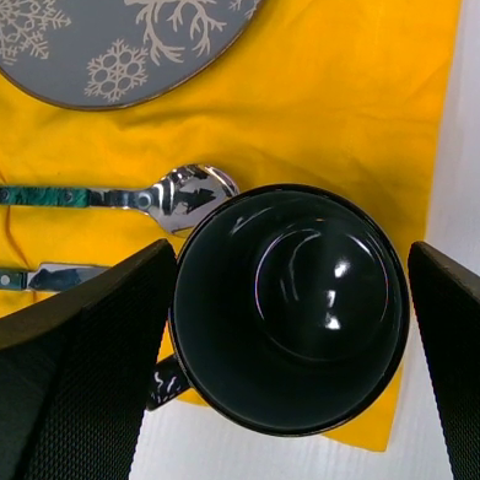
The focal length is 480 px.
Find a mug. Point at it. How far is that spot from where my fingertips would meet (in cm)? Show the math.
Where the fingertips would meet: pixel (288, 252), depth ≈ 14.9 cm
Mug: pixel (289, 317), depth ≈ 24.8 cm
Forward = object depth − fingertip depth = 24.8 − 14.9 = 9.9 cm
Right of the fingertips ≈ -0.2 cm
Down from the fingertips ≈ 4.5 cm
Distance = √(forward² + right² + down²) = √(9.9² + (-0.2)² + 4.5²) = 10.9 cm
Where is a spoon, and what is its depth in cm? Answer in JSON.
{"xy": [182, 198], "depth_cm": 26.1}
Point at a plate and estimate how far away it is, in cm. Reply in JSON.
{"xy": [101, 4], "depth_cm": 29.2}
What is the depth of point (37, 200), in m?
0.287
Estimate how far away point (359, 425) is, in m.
0.240
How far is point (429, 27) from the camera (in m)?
0.250
